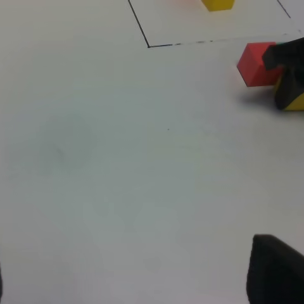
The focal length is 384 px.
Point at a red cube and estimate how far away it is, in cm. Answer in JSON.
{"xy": [256, 62], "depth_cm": 45.9}
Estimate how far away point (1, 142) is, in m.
0.41
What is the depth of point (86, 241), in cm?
35.0
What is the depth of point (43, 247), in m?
0.34
